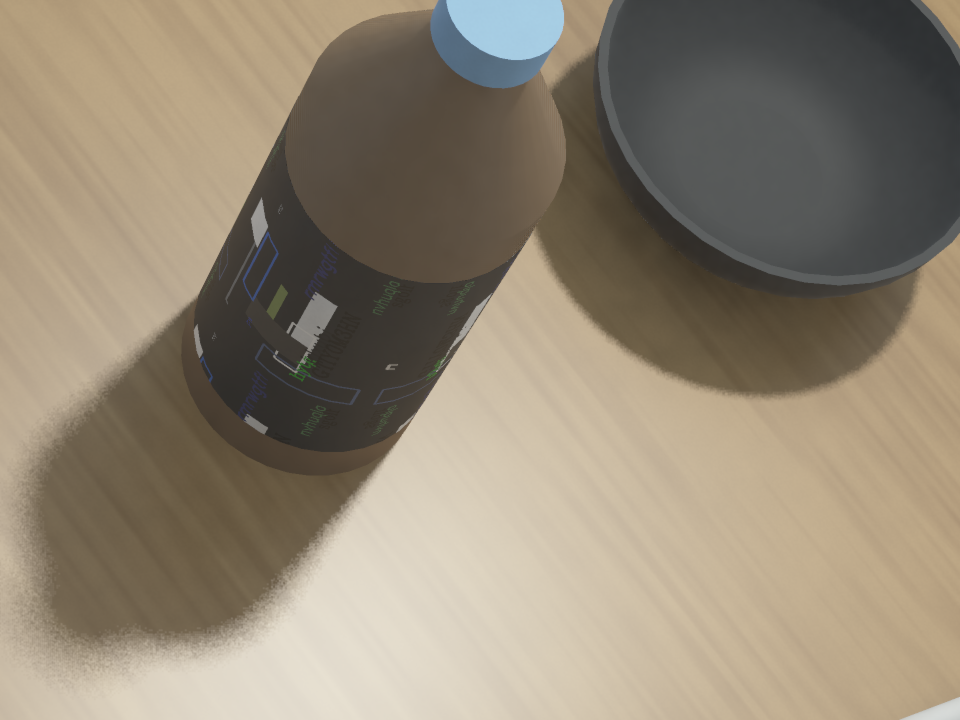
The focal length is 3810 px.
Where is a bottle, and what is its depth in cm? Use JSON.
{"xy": [377, 232], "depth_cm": 95.2}
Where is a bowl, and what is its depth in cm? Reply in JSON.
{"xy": [786, 136], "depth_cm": 116.3}
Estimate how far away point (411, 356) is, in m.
1.00
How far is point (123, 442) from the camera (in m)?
1.05
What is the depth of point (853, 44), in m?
1.17
